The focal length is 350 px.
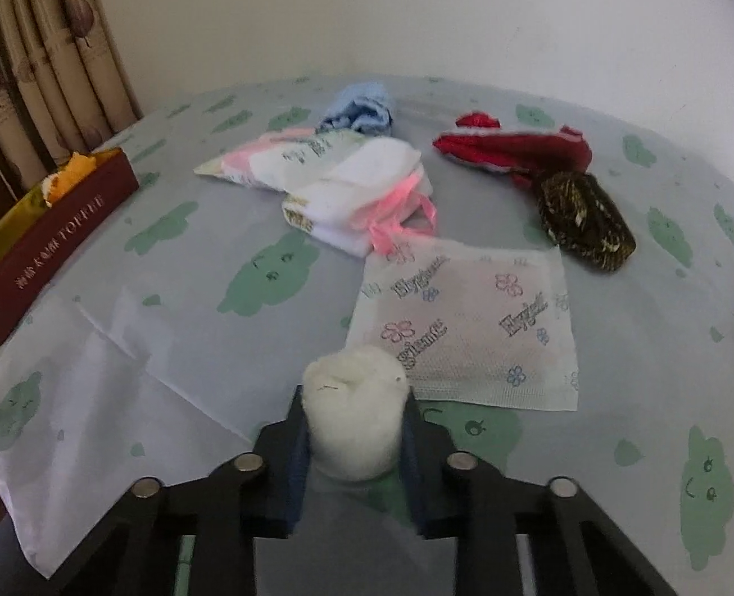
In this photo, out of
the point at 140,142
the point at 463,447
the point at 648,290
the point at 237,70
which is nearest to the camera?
the point at 463,447

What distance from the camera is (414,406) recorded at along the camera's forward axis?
0.340 ft

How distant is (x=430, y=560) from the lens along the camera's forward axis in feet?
0.29

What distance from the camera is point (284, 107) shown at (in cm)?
39.1

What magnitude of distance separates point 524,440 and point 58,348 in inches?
10.58

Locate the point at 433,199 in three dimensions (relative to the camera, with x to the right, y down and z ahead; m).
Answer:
(0.043, -0.064, 0.216)

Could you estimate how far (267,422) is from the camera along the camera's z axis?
0.13m

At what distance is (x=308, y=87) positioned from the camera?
43.1cm

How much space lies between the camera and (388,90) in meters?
0.38

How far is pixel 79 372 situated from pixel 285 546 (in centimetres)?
15.6

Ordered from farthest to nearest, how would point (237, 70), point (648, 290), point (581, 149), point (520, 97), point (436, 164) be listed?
point (237, 70)
point (520, 97)
point (436, 164)
point (581, 149)
point (648, 290)

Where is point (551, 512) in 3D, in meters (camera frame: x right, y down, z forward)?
(0.041, 0.047, 0.058)

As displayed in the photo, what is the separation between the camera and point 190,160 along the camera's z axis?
32.0 cm

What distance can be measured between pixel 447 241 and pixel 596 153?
220 millimetres

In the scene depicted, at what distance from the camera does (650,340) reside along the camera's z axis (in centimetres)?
13.3

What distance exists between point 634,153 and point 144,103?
1044mm

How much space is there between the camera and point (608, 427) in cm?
11.0

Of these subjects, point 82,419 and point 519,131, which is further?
point 519,131

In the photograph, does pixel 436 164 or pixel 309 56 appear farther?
pixel 309 56

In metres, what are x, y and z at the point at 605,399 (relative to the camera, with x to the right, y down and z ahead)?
(0.102, 0.042, 0.119)

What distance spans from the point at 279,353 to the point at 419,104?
0.32 metres

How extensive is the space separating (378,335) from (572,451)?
0.316 ft

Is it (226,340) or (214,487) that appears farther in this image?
(226,340)
